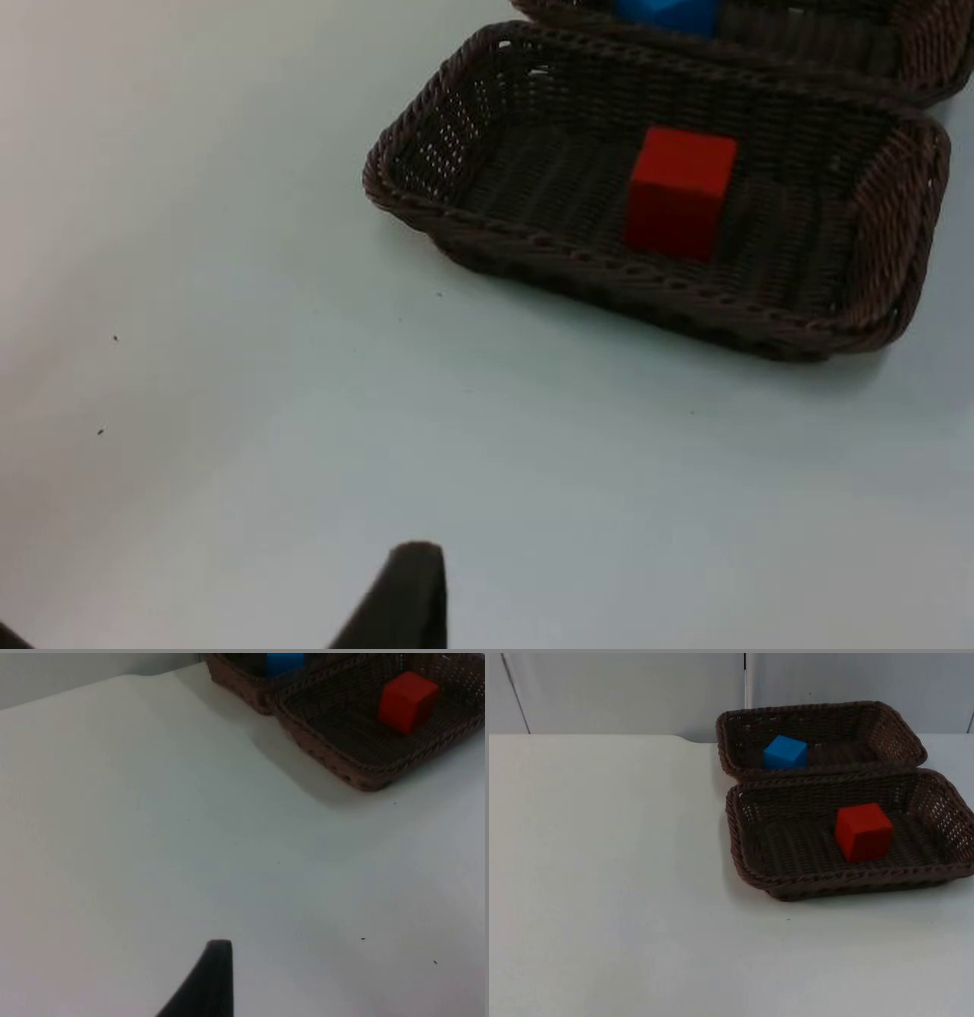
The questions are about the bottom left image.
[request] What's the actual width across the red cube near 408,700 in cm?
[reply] approximately 7.1cm
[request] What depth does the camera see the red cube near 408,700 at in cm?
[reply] approximately 56.1cm
